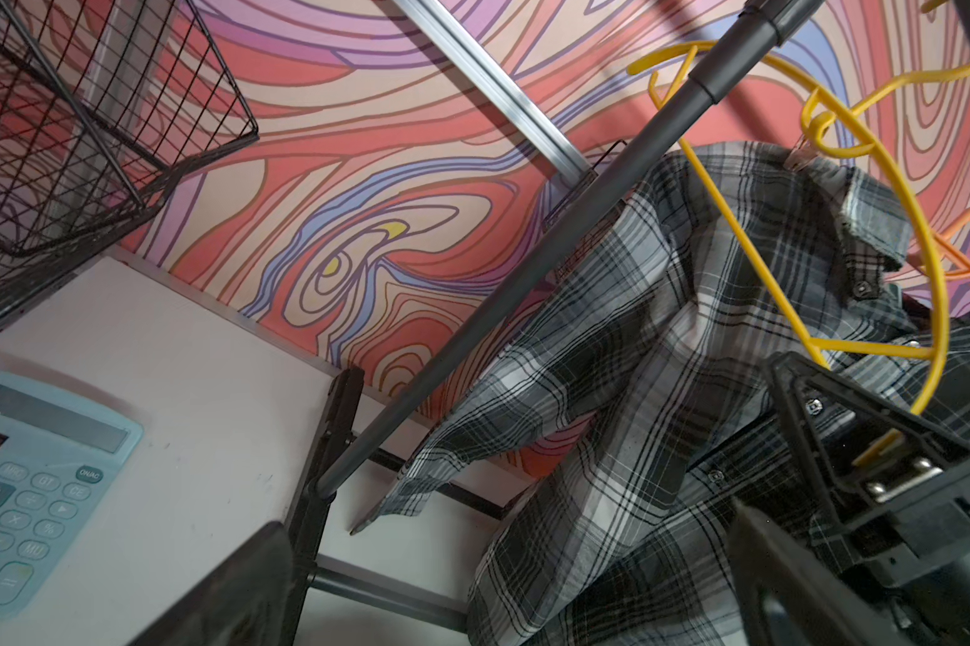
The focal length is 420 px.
The off-center distance of the pale blue calculator near (x=0, y=481) from the gripper centerline is 37.7 cm to the left.
To be in line with the grey plaid shirt near (x=600, y=598), the fingertips should slide 11.0 cm to the right.
In the tool frame, the up-or-down offset from the tool line to the grey plaid shirt near (x=600, y=598) is 35.1 cm down.
